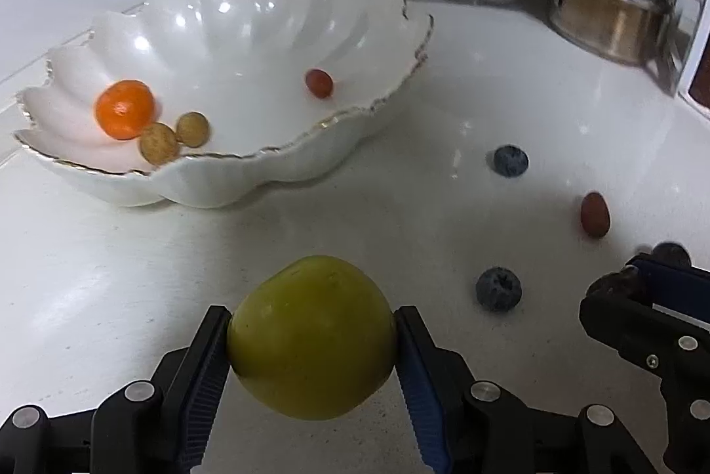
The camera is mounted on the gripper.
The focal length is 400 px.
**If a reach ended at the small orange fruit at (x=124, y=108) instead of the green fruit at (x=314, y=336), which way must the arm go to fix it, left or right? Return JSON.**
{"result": "right"}

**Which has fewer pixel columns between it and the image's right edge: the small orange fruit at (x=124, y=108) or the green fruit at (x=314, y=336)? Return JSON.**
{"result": "the green fruit"}

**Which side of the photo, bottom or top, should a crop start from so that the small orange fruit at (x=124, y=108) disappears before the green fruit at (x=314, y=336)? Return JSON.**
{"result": "top"}

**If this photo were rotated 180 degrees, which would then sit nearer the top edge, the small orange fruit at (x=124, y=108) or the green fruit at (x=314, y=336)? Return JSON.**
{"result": "the green fruit"}

